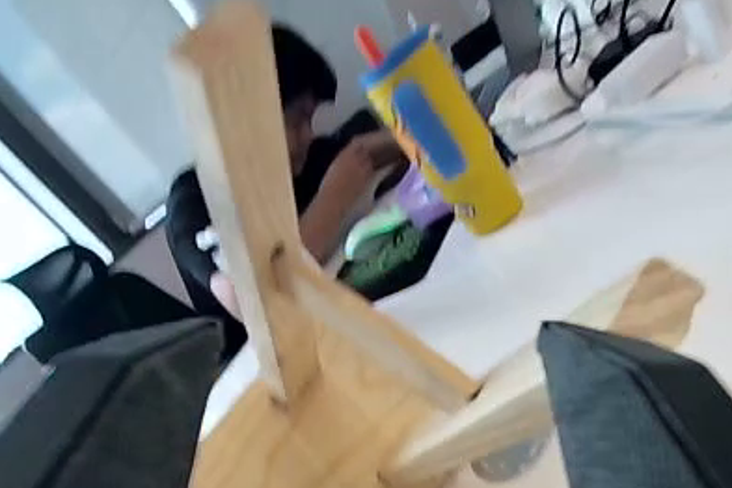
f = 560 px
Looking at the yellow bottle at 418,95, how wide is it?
7.6 cm

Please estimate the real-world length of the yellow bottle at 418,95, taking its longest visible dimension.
20.8 cm

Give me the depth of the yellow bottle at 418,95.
53.6 cm

